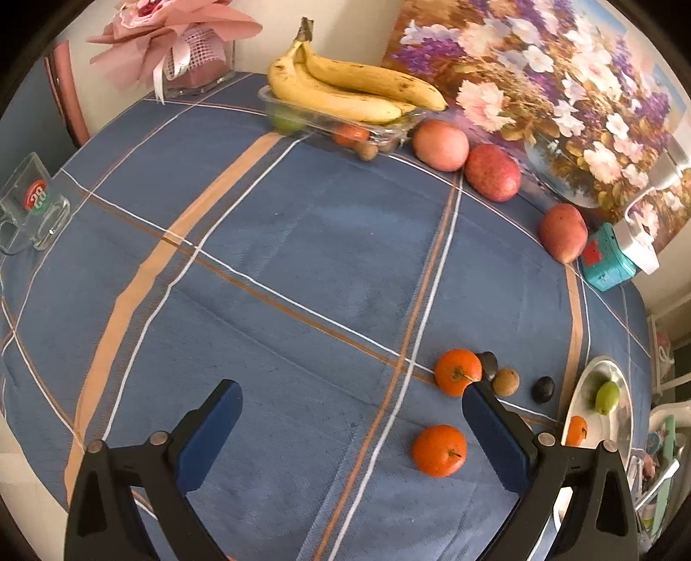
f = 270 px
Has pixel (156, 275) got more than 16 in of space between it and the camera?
no
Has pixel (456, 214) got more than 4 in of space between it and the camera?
yes
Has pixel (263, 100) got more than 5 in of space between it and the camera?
yes
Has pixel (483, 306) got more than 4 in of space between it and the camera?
yes
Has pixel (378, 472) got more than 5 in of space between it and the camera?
yes
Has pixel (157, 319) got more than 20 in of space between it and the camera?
no
